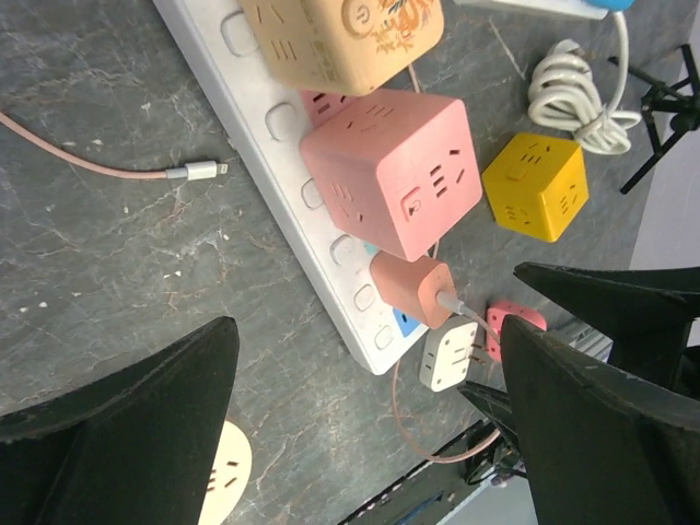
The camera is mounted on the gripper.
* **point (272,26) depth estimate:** 7.3in
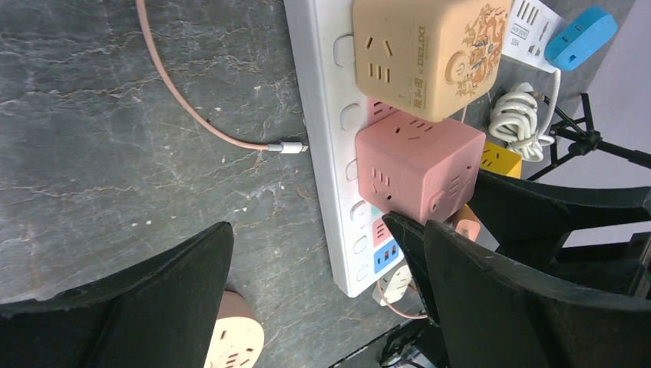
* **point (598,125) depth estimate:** 24.0in
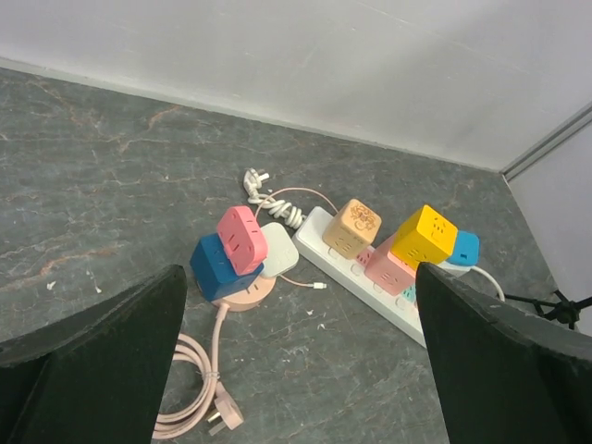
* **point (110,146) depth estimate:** 22.1in
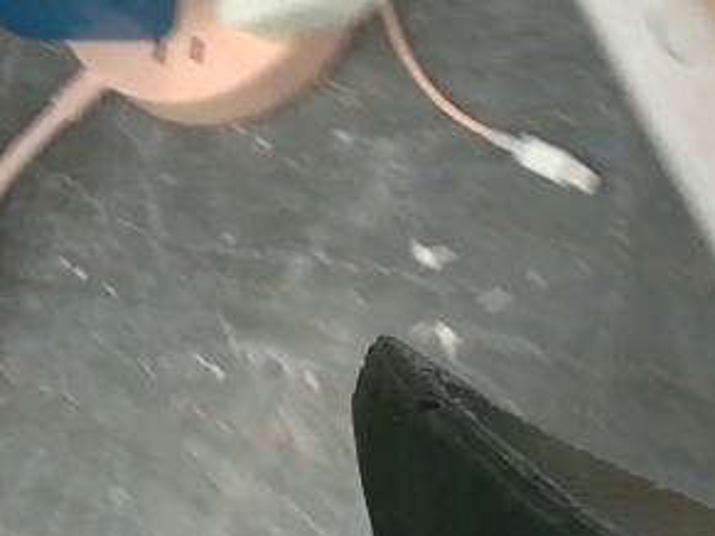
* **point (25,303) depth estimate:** 14.2in
